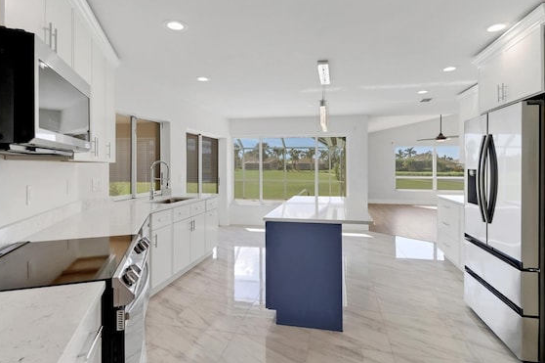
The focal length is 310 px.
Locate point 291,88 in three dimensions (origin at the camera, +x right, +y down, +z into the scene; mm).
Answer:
(271, -1314, 4343)

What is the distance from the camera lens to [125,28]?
242 cm

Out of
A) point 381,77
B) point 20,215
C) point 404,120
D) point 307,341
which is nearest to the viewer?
point 20,215

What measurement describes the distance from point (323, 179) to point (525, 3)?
5222 millimetres

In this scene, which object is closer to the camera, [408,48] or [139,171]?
[408,48]

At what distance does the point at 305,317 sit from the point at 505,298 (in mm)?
1526

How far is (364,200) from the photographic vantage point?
6405 millimetres

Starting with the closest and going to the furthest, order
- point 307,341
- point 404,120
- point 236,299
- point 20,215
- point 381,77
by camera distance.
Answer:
1. point 20,215
2. point 307,341
3. point 236,299
4. point 381,77
5. point 404,120

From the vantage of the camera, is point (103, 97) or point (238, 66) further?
point (238, 66)

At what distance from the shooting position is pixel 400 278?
3.81m

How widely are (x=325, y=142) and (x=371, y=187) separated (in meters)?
5.26

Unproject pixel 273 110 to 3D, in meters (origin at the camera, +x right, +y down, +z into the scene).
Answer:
(0.03, -1.40, 6.01)

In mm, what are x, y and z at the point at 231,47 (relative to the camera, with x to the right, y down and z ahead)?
(-372, -1232, 2821)

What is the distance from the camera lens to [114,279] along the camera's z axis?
47.4 inches

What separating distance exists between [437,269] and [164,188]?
3.89 meters

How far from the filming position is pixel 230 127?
720cm

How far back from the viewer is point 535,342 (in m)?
2.11

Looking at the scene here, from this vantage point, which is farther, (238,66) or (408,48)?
(238,66)

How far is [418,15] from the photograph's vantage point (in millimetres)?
2210

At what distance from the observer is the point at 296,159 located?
283 inches

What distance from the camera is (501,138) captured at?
231cm

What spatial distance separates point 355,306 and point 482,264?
118 cm

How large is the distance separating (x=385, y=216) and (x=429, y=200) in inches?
146
